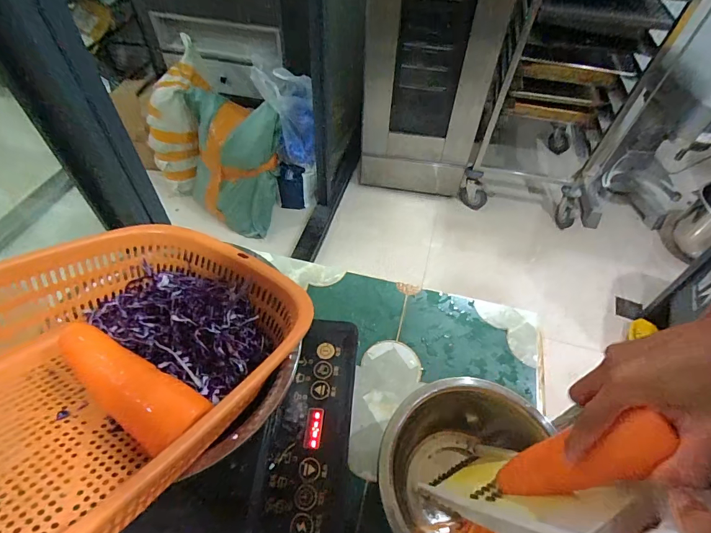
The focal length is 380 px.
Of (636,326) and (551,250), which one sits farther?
(551,250)

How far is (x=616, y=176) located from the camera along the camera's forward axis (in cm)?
176.2

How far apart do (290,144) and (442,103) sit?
692mm

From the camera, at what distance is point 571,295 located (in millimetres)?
1638

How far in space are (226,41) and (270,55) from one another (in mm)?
211

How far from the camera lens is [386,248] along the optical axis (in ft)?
6.164

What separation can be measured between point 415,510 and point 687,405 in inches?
11.98

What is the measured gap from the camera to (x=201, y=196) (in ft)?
6.271

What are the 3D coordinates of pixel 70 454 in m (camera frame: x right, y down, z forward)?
(-0.217, 0.143, 0.291)

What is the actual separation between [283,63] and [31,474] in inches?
83.30

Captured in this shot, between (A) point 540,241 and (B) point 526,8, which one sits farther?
(A) point 540,241

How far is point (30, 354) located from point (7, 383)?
0.033 metres

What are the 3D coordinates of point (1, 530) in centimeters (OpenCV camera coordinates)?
(-22.5, 16.8, 24.3)

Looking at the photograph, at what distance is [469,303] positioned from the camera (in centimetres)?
61.3

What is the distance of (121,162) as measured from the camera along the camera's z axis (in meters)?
0.520

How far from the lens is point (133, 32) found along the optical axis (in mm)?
2294

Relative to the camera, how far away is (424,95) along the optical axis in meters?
1.666

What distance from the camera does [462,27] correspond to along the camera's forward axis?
1.547m

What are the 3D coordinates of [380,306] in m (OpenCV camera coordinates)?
(0.040, 0.064, 0.609)

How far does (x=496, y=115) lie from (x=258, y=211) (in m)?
1.071

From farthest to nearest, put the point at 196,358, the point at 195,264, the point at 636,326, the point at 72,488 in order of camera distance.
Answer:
the point at 636,326, the point at 195,264, the point at 196,358, the point at 72,488

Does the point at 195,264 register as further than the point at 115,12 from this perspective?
No

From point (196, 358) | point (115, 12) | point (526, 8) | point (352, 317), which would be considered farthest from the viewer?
point (115, 12)
